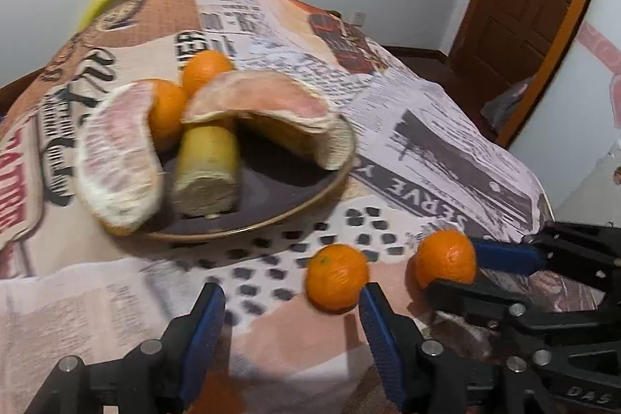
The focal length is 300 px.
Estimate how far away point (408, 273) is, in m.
0.165
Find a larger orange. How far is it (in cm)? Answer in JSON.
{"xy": [337, 272], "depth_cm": 14.0}
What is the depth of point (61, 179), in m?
0.178
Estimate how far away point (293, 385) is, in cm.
12.6
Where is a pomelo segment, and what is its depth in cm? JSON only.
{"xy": [118, 168], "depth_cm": 13.6}
